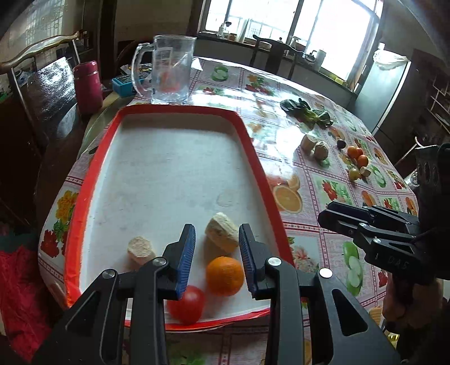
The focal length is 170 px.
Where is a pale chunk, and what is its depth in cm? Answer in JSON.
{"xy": [222, 235], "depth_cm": 15.2}
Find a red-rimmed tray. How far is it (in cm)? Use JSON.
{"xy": [257, 171], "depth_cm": 22.2}
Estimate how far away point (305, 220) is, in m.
0.210
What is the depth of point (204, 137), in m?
0.271
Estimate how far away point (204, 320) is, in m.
0.117
